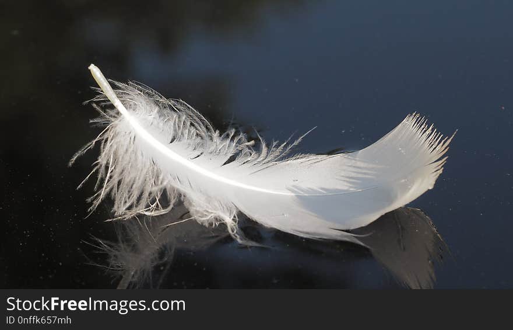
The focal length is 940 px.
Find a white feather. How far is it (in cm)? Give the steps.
Pixel: (252, 172)
Opposite edges: (80, 152), (430, 187)
Span in the image = √((430 - 80)² + (187 - 152)²) = 352 px
Real span ≈ 7.8 cm
Depth = focal length × real span / span in the image = 940 × 7.8 / 352 = 20.8 cm
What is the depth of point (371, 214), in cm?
19.8
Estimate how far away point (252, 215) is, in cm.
20.4
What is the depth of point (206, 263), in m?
0.198
